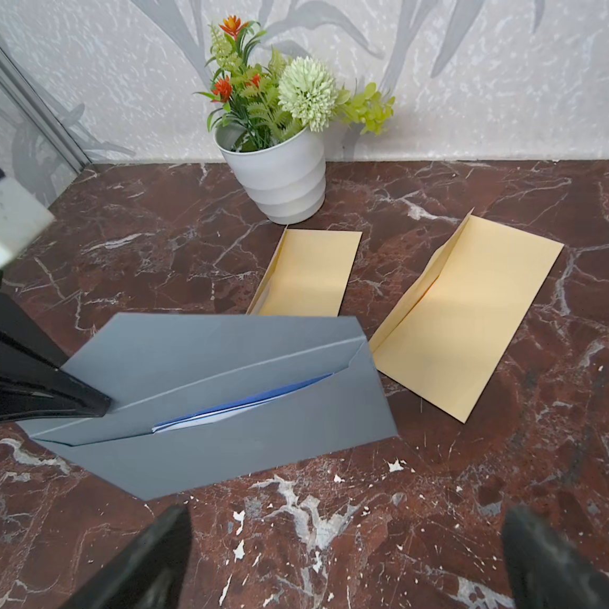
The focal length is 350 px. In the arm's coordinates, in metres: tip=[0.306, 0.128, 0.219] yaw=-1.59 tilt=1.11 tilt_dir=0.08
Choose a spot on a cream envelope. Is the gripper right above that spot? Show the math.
Cream envelope: at (309, 274)
Going straight down, the gripper lands at: (407, 572)
Offset right in the image ≈ -0.090 m
Offset up in the image ≈ 0.282 m
Image right, in the arm's axes = (cos(yaw), sin(yaw)) = (cos(-1.59), sin(-1.59)) = (-0.019, -1.000)
Image up, in the arm's axes = (-sin(yaw), cos(yaw)) = (1.000, -0.019)
Move = offset right × image right + offset up × image up = -0.090 × (-0.019, -1.000) + 0.282 × (1.000, -0.019) = (0.284, 0.085) m
New position = tip + move = (0.306, 0.128) + (0.284, 0.085) = (0.590, 0.213) m
Distance to move = √(0.284² + 0.085²) = 0.296 m
Lined up (within 0.02 m)? 0.296 ≥ 0.02, so no
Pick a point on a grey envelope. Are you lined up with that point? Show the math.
Grey envelope: at (233, 438)
Going straight down, the gripper lands at: (407, 572)
Offset right in the image ≈ -0.111 m
Offset up in the image ≈ 0.071 m
Image right, in the arm's axes = (cos(yaw), sin(yaw)) = (cos(-1.59), sin(-1.59)) = (-0.019, -1.000)
Image up, in the arm's axes = (-sin(yaw), cos(yaw)) = (1.000, -0.019)
Move = offset right × image right + offset up × image up = -0.111 × (-0.019, -1.000) + 0.071 × (1.000, -0.019) = (0.073, 0.110) m
New position = tip + move = (0.306, 0.128) + (0.073, 0.110) = (0.379, 0.238) m
Distance to move = √(0.073² + 0.110²) = 0.132 m
Lined up (within 0.02 m)? 0.132 ≥ 0.02, so no
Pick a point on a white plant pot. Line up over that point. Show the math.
White plant pot: at (282, 176)
Going straight down, the gripper lands at: (407, 572)
Offset right in the image ≈ -0.104 m
Offset up in the image ≈ 0.356 m
Image right, in the arm's axes = (cos(yaw), sin(yaw)) = (cos(-1.59), sin(-1.59)) = (-0.019, -1.000)
Image up, in the arm's axes = (-sin(yaw), cos(yaw)) = (1.000, -0.019)
Move = offset right × image right + offset up × image up = -0.104 × (-0.019, -1.000) + 0.356 × (1.000, -0.019) = (0.358, 0.097) m
New position = tip + move = (0.306, 0.128) + (0.358, 0.097) = (0.664, 0.225) m
Distance to move = √(0.358² + 0.097²) = 0.371 m
Lined up to begin with (within 0.02 m)? 0.371 ≥ 0.02, so no
